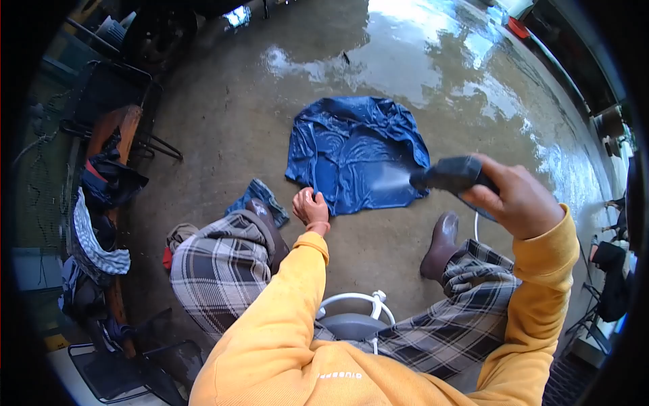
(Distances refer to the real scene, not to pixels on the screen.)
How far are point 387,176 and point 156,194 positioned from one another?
1053mm

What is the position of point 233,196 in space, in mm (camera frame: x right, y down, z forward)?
(-354, -29, 730)

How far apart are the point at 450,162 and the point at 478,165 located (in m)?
0.033

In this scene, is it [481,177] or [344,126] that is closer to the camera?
[481,177]

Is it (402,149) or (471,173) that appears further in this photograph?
(402,149)

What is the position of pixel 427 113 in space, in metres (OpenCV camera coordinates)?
(0.400, -0.363, 0.699)

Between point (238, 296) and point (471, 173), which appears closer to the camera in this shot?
point (471, 173)

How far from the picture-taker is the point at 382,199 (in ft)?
2.243

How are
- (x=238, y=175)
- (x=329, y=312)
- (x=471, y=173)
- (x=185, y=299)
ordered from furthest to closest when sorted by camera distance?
(x=238, y=175), (x=329, y=312), (x=185, y=299), (x=471, y=173)

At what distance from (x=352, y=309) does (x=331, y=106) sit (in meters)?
0.708

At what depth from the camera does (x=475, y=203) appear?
173 mm

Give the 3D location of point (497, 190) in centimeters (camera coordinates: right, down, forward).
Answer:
(17.3, -1.4, 15.7)

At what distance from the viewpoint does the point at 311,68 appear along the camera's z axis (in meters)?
0.773

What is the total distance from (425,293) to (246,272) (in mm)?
608

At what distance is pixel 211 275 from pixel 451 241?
672 mm

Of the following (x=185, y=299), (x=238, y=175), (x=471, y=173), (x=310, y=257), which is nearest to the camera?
(x=471, y=173)

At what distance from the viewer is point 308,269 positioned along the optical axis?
40.0 centimetres

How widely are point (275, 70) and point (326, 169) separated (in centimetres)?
54.6

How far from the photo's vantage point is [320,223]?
0.540m

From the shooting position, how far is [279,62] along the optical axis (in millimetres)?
791

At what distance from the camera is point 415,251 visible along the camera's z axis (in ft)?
2.169

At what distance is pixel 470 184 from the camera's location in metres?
0.170

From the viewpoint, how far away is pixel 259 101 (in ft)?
2.499
